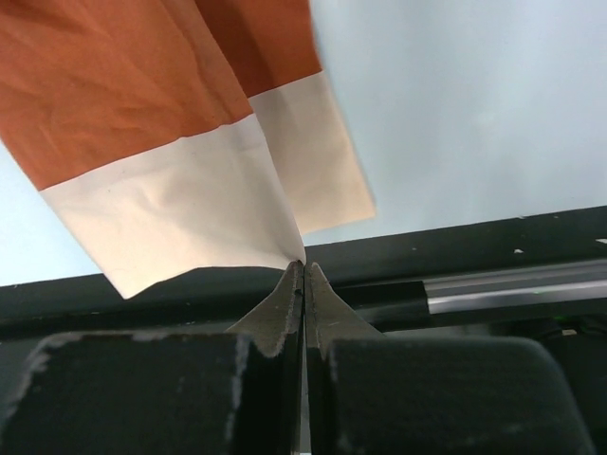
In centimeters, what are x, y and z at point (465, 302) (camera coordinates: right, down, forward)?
(8.6, 4.0, 20.1)

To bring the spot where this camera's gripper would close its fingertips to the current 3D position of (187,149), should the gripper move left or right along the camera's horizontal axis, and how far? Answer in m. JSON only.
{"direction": "left", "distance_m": 0.058}

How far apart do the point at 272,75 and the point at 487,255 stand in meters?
0.149

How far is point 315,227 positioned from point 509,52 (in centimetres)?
11.5

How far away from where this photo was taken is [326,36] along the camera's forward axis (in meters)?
0.157

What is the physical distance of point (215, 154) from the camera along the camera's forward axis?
181 millimetres

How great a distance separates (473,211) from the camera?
0.594 ft

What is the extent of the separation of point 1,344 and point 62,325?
0.156ft

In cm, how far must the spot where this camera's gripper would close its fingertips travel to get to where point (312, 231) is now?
4.7

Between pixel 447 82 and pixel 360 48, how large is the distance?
4.0cm

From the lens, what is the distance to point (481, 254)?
0.207 metres

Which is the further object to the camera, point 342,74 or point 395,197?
point 395,197

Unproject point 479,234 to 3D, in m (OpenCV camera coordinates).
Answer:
(0.092, 0.002, 0.198)

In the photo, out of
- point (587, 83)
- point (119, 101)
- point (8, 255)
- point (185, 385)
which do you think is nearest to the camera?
point (185, 385)

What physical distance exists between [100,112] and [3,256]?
0.122 meters

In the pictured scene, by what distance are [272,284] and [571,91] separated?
0.176 m

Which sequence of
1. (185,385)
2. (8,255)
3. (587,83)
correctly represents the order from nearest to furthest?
(185,385)
(587,83)
(8,255)

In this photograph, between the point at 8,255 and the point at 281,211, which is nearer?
the point at 281,211

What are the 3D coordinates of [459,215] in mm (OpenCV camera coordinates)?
(75, -7, 183)

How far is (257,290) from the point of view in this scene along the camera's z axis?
8.92 inches

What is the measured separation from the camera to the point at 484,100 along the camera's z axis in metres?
0.160

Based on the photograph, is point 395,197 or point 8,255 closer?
point 395,197

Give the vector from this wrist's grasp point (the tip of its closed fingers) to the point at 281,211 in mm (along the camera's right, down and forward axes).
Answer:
(-12, -26, 34)

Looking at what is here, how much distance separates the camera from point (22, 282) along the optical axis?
23.2 centimetres

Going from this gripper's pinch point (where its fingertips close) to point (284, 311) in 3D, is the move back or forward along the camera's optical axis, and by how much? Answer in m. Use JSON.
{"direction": "back", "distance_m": 0.054}

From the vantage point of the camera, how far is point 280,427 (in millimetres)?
65

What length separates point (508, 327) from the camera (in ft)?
0.665
